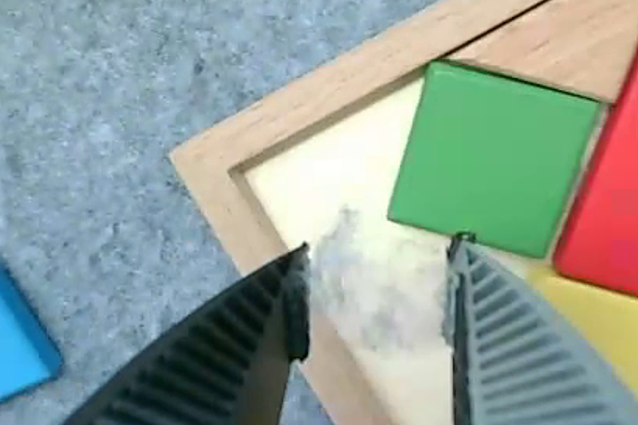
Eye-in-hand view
Can you estimate how wide the green square block at (495, 145) actually is?
Answer:
About 35 mm.
